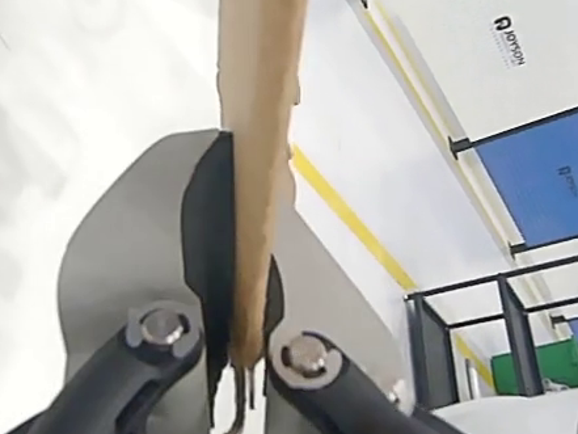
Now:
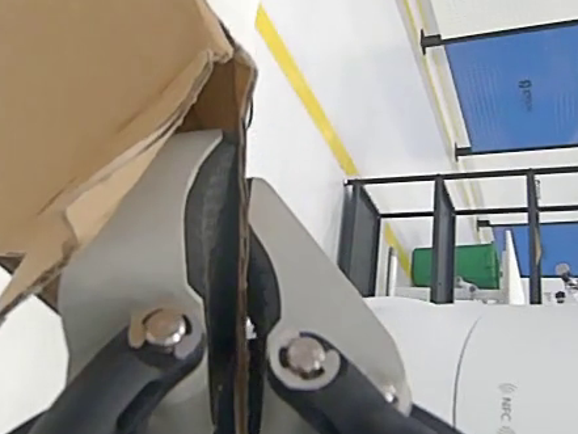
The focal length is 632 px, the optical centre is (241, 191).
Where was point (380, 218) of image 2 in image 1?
[449, 329]
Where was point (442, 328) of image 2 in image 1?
[546, 424]
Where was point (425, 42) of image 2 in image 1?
[455, 148]
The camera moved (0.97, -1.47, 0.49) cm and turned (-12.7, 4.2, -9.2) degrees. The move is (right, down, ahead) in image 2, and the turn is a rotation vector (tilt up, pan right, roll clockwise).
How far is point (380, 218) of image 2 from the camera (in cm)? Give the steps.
In image 1: (449, 329)
Lens distortion: small
Corrected for the turn = (449, 329) rotated by (12.7, -4.2, 9.2) degrees = (381, 212)
Disparity in y = 212 - 218 = -6 px, too small to triangulate
Estimated depth: about 286.0 cm
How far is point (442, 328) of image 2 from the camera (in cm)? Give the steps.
In image 1: (546, 424)
Lens distortion: too large to triangulate
Estimated depth: about 53.1 cm
